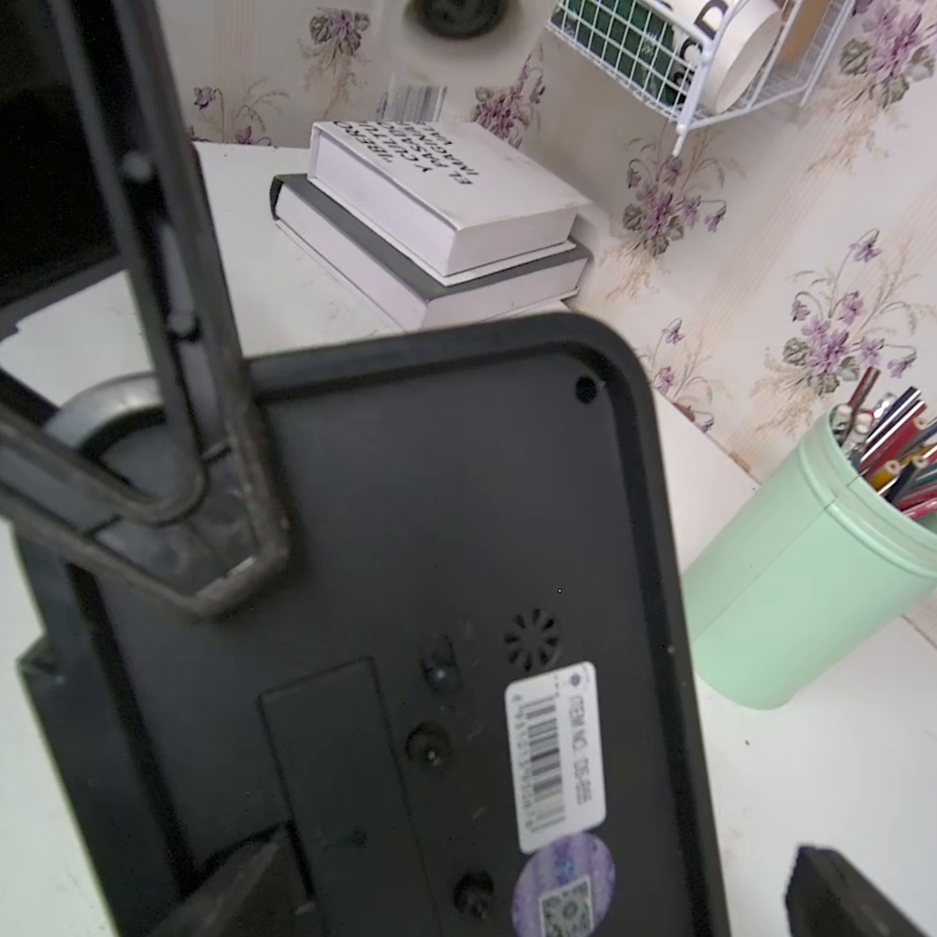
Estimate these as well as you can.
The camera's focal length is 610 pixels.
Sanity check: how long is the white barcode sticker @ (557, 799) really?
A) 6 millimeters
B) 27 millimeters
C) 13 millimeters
B
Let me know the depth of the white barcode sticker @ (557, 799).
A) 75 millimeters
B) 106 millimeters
B
